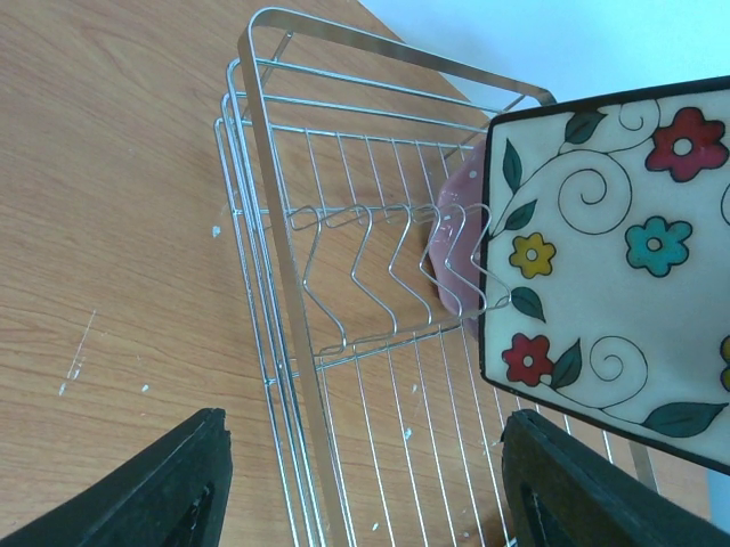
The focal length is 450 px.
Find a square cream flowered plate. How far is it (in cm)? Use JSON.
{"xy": [607, 188], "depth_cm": 27.9}
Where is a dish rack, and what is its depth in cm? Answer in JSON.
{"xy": [386, 426], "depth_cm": 35.4}
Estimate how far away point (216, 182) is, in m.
0.306
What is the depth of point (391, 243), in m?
0.397
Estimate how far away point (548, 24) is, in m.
0.410
